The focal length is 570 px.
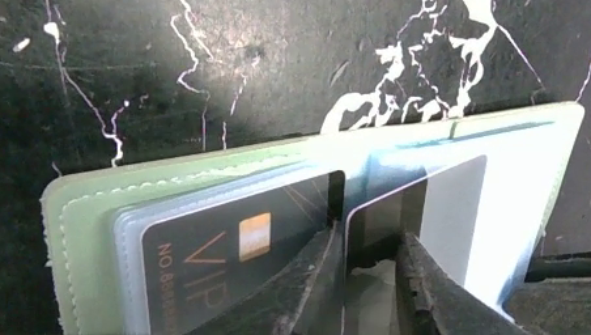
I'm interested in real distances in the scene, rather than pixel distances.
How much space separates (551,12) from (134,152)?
12.3cm

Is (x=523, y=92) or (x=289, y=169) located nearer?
(x=289, y=169)

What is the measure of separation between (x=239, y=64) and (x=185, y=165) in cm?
2.5

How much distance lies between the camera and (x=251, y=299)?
0.330 feet

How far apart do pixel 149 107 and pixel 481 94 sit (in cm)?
9.4

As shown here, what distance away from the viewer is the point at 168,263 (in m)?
0.125

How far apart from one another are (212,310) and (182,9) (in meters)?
0.067

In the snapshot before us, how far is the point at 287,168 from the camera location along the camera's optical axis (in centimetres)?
13.7

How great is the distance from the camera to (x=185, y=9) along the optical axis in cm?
11.3

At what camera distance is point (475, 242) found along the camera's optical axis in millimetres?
172

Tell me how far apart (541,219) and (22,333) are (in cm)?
17.1

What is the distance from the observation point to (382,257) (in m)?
0.149

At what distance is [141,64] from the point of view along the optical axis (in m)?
0.114

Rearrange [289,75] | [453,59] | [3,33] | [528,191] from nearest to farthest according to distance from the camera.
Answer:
1. [3,33]
2. [289,75]
3. [453,59]
4. [528,191]

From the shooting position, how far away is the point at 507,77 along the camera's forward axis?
0.537 feet

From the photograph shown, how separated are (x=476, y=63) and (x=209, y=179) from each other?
0.266 ft

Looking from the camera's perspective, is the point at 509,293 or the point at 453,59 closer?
the point at 453,59

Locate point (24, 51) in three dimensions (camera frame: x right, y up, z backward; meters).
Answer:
(-0.046, 0.020, -0.104)

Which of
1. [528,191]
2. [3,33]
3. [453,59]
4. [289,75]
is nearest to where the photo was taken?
[3,33]

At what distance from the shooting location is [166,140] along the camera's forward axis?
123 millimetres

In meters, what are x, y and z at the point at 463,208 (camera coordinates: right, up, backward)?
(0.050, -0.012, -0.163)

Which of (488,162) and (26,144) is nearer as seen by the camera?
(26,144)

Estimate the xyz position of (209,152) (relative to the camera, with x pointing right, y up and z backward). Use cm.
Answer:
(-1.8, 0.3, -12.8)
